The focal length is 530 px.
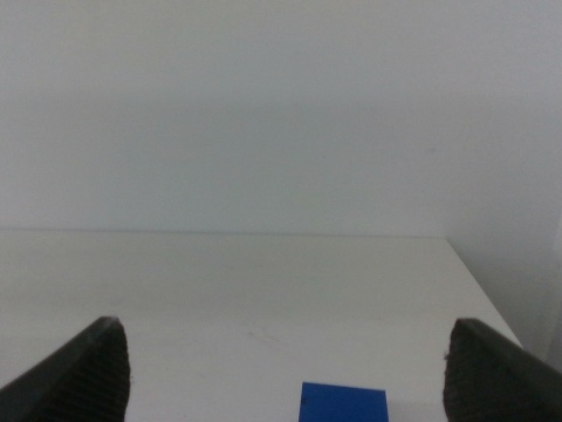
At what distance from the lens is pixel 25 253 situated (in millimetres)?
601

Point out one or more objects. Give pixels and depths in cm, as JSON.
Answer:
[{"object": "blue cube", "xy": [344, 402], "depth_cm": 33.2}]

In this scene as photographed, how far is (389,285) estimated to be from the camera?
1.806ft

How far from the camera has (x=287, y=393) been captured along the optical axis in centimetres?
38.9

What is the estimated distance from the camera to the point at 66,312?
48.6 centimetres

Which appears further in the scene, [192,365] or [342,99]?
[342,99]

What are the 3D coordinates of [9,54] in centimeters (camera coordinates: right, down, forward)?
(-30.9, -17.8, 59.2)

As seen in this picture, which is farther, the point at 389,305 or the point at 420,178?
the point at 420,178

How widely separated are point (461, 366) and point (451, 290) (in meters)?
0.46

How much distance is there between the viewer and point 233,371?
41.2cm

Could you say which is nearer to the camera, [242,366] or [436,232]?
[242,366]

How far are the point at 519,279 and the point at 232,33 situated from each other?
1.531 feet

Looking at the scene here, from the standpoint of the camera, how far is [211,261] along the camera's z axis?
592mm

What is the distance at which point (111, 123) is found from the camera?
62.0 cm

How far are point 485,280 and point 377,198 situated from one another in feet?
0.59

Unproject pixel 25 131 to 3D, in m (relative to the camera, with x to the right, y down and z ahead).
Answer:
(-0.307, -0.095, 0.624)

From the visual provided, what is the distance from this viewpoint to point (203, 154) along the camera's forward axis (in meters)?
0.63

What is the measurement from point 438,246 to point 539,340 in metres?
0.21
